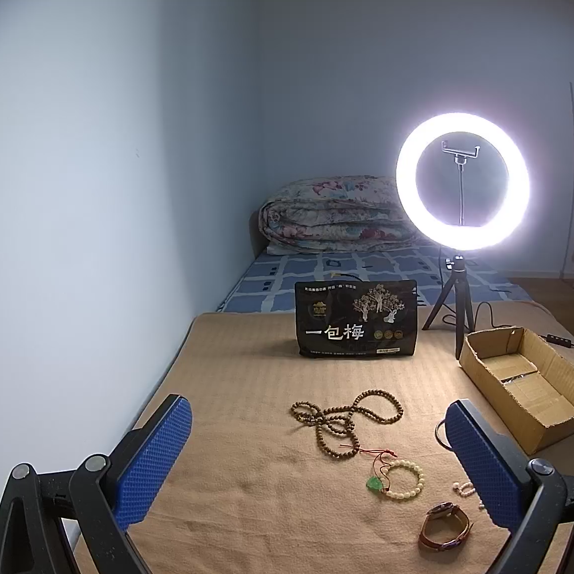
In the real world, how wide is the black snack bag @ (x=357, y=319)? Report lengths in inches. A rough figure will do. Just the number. 6
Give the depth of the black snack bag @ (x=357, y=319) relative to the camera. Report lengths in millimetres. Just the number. 592
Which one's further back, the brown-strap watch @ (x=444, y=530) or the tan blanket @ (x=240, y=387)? tan blanket
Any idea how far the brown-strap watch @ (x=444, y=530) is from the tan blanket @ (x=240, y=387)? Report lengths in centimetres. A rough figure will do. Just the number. 41
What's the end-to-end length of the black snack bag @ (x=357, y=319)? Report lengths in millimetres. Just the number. 238
